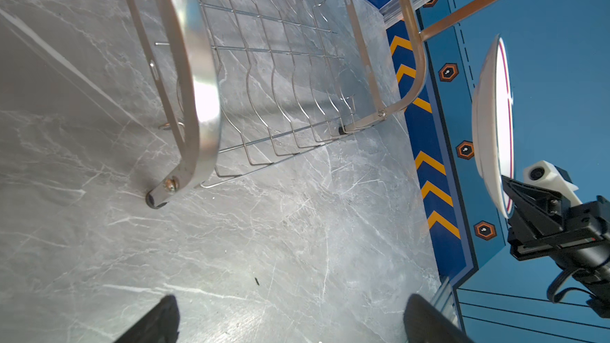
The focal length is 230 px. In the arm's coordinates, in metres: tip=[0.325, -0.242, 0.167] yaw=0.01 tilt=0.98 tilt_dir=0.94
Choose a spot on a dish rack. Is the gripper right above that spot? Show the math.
Dish rack: at (220, 24)
Spot straight below the gripper: (172, 274)
Error right in the picture ≈ 0.019 m
Error up in the picture ≈ 0.260 m
Picture right, in the arm's axes = (cos(yaw), sin(yaw)) = (cos(0.01), sin(0.01)) = (1.000, 0.010)
Picture up, in the arm's axes = (-sin(yaw), cos(yaw)) = (-0.010, 1.000)
Move = error right × picture right + error up × picture up = 0.019 × (1.000, 0.010) + 0.260 × (-0.010, 1.000) = (0.016, 0.260) m
Goal = tip + move = (0.325, -0.242) + (0.016, 0.260) = (0.341, 0.018) m
Length of the move = √(0.016² + 0.260²) = 0.260 m
Lined up (within 0.02 m)? 0.260 ≥ 0.02, so no
